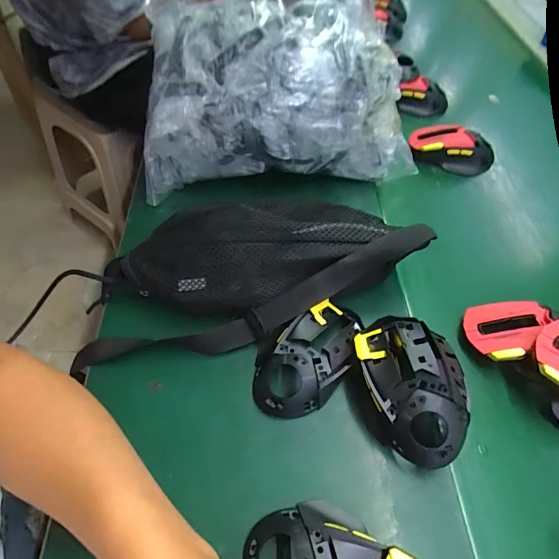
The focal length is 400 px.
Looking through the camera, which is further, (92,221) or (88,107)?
(92,221)

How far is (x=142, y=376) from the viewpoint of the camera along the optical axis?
1.154 ft

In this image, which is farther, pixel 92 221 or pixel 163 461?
pixel 92 221

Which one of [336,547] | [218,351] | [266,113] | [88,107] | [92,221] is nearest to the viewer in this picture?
[336,547]

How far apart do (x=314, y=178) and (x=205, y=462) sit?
1.088 feet

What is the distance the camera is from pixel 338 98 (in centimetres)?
40.9

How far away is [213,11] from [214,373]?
0.354 metres

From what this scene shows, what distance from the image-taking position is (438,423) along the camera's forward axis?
0.287m

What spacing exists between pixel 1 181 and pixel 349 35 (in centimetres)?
144.5

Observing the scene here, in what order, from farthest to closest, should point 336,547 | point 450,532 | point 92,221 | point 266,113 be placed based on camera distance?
point 92,221 > point 266,113 > point 450,532 > point 336,547

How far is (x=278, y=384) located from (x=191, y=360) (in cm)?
8.2

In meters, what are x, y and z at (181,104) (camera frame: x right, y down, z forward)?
(-0.100, -0.178, 0.409)

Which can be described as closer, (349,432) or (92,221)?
(349,432)

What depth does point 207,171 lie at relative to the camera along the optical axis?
45.7cm

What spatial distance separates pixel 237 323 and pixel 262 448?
0.352ft

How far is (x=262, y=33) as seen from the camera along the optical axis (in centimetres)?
38.0

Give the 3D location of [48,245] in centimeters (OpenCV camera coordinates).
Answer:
(-72.4, -10.7, 125.5)

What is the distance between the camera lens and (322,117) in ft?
1.371

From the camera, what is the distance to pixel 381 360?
0.325m

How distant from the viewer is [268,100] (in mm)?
406

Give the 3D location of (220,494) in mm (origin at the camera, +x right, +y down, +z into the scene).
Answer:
(-45, 164, 306)

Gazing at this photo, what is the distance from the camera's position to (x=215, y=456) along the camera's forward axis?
320mm

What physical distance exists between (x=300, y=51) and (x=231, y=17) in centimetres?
8.0
